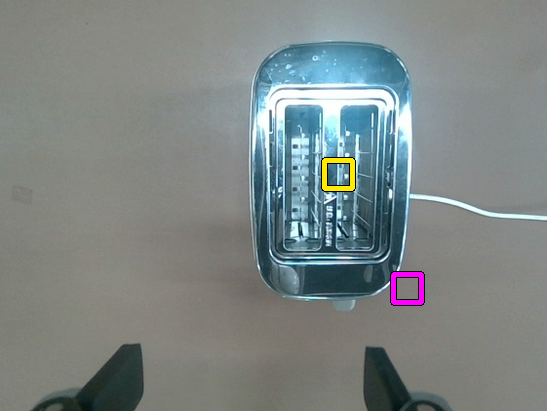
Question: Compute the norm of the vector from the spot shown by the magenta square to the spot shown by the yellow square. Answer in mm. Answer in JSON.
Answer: {"estimate_mm": 286}

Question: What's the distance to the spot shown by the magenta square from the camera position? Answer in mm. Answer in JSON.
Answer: {"estimate_mm": 563}

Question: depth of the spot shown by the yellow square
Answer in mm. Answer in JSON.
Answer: {"estimate_mm": 367}

